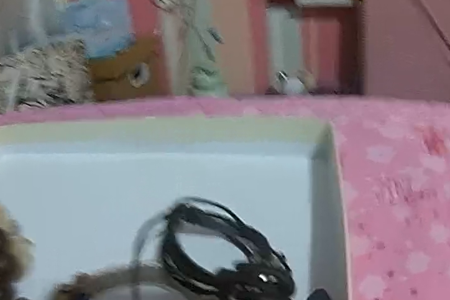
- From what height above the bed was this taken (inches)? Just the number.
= 6.3
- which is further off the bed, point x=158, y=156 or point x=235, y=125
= point x=235, y=125
